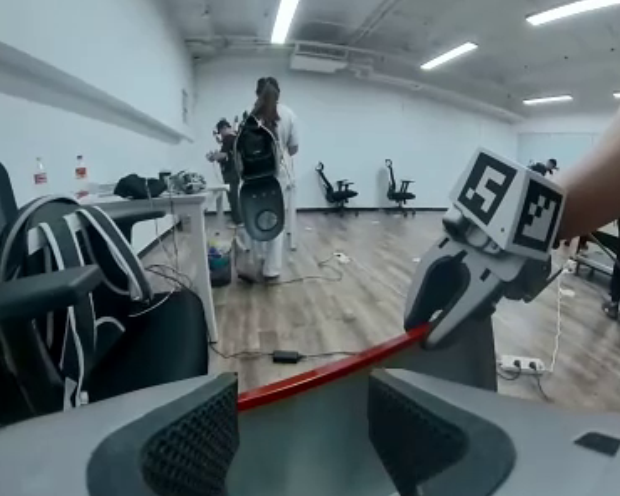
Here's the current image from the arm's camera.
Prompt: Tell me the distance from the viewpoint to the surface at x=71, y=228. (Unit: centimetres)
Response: 37.2 centimetres.

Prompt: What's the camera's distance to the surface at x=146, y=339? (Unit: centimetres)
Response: 56.2 centimetres.

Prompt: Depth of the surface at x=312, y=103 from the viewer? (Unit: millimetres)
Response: 4473 millimetres.

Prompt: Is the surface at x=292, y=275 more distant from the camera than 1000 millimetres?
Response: Yes.

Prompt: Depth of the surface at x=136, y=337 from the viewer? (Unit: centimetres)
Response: 56.3 centimetres.

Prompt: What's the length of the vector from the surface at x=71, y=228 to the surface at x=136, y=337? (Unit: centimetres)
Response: 33.3 centimetres.

